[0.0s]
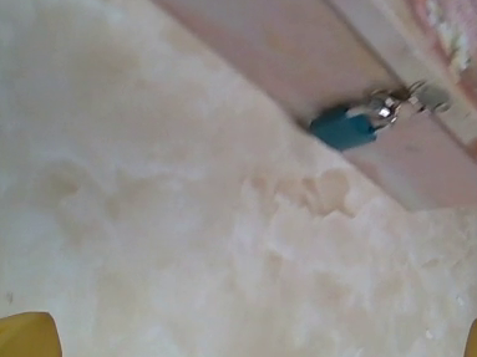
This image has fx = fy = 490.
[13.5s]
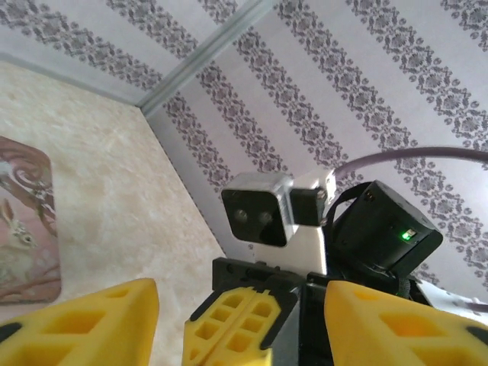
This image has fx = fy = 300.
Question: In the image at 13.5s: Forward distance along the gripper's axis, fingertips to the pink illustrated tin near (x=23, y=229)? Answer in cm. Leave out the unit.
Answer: 15.1

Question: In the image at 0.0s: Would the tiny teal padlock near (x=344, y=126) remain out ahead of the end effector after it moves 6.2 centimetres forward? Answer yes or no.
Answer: yes

